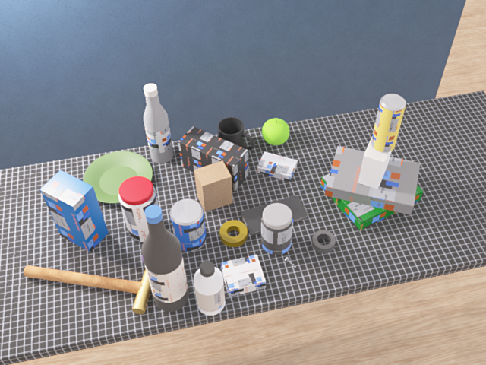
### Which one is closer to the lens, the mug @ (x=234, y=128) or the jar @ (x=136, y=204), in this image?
the jar

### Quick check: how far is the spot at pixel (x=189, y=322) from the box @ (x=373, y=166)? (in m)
0.53 metres

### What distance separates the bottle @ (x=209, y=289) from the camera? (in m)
1.14 metres

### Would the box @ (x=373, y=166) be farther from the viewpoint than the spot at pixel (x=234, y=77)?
no

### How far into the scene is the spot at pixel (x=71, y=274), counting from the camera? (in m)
1.25 metres

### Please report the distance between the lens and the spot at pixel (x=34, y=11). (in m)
1.43 metres

